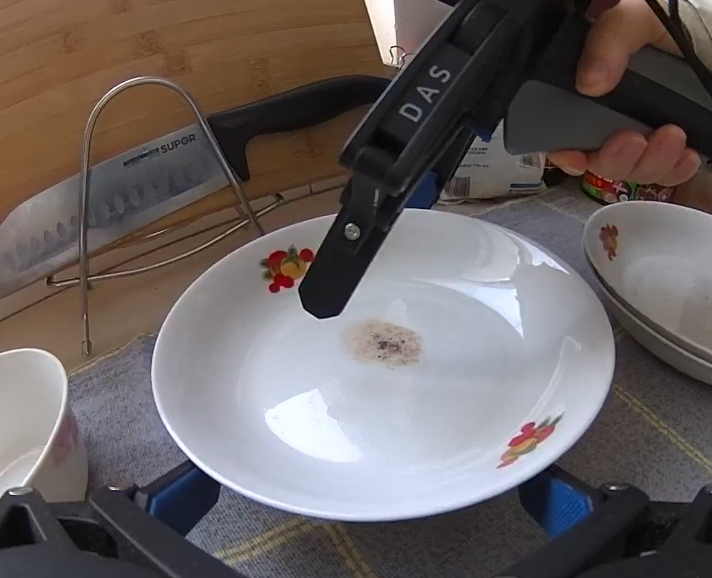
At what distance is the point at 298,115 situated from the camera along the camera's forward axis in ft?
0.926

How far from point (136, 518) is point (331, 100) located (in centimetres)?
27.4

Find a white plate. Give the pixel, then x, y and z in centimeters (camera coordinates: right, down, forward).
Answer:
(375, 400), at (0.7, 4.2, 16.9)

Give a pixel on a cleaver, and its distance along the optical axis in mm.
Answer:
[115, 209], 250 mm

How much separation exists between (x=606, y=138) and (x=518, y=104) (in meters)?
0.039

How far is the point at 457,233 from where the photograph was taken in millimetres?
221

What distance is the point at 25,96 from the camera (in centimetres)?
21.9

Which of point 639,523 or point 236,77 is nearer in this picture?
point 639,523

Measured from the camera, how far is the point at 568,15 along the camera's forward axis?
0.484ft

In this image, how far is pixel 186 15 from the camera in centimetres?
25.8

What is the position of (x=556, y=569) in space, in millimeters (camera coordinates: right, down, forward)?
(32, 43, 58)

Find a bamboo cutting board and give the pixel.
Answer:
(127, 96)

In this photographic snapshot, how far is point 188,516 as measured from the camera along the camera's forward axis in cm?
10.7

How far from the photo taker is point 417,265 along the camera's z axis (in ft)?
0.731

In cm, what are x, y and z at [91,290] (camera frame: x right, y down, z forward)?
(-21.0, -0.4, 32.5)

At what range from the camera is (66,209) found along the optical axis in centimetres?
23.4

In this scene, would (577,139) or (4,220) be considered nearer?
(577,139)

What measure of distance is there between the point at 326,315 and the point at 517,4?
13.1cm

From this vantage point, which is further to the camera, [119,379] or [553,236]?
[553,236]

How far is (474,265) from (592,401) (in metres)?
0.101
